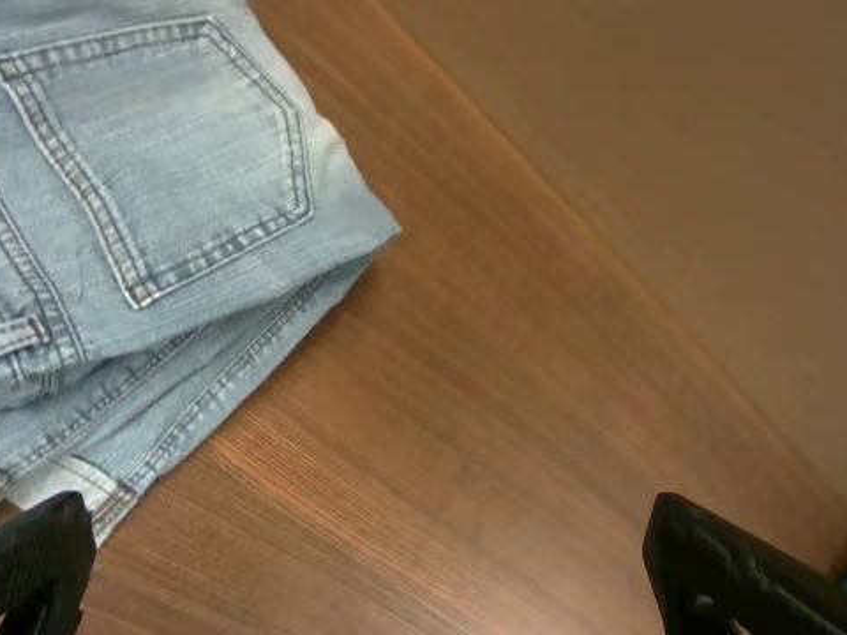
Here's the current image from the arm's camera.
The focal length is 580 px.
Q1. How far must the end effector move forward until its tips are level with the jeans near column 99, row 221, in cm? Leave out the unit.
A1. 18.4

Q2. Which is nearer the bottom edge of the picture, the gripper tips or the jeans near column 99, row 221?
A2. the gripper tips

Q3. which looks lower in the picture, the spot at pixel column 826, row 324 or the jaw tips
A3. the jaw tips

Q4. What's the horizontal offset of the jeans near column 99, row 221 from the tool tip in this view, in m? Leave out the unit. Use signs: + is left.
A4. +0.126

